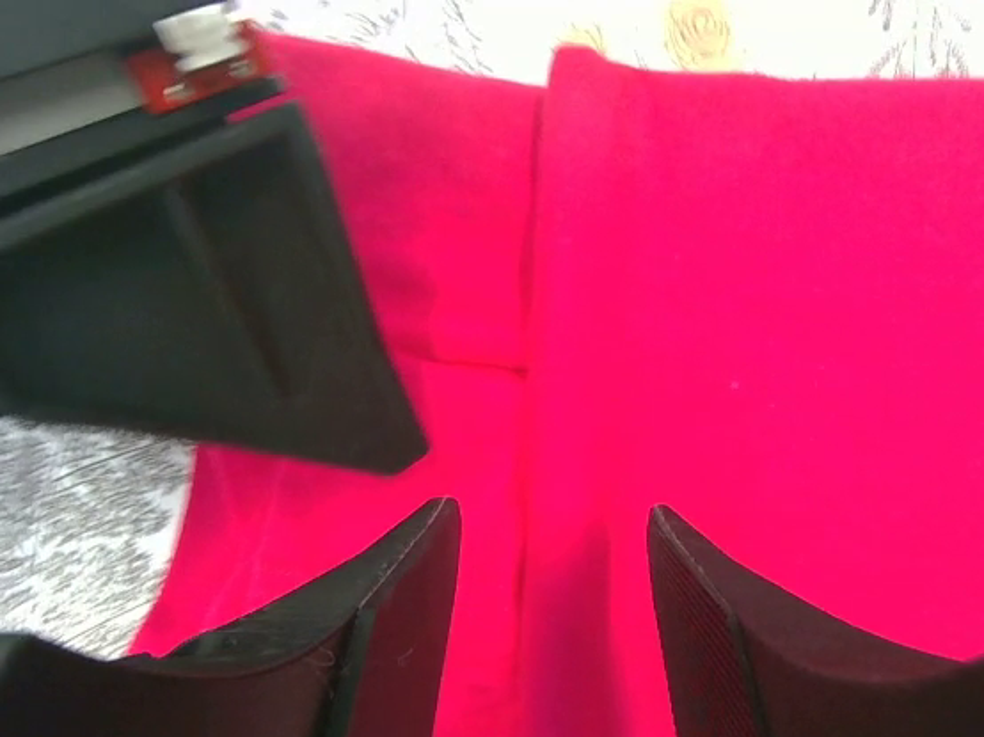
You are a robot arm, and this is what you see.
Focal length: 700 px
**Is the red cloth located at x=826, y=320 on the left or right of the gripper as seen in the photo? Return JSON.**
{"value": "right"}

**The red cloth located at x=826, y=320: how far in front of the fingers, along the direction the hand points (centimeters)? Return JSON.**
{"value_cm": 5.8}

